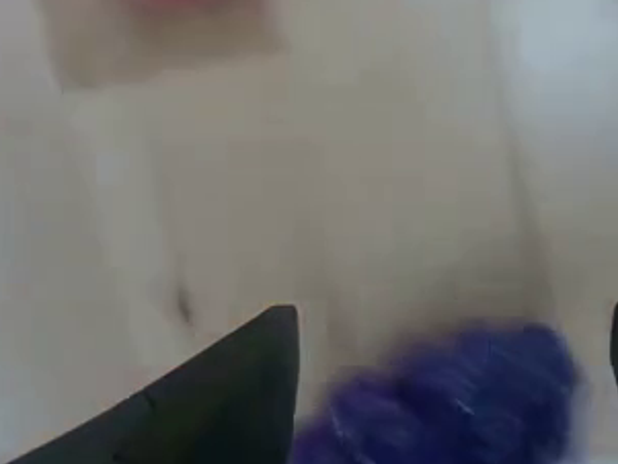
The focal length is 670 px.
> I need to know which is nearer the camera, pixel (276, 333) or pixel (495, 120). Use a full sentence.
The nearer to the camera, of pixel (276, 333) and pixel (495, 120), is pixel (276, 333).
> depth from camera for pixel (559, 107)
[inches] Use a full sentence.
Pixel (559, 107) has a depth from the camera of 5.3 inches.
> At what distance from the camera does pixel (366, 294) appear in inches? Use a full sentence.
The camera sees pixel (366, 294) at a depth of 5.8 inches.
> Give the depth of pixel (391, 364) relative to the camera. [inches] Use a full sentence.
Measured from the camera, pixel (391, 364) is 5.9 inches away.
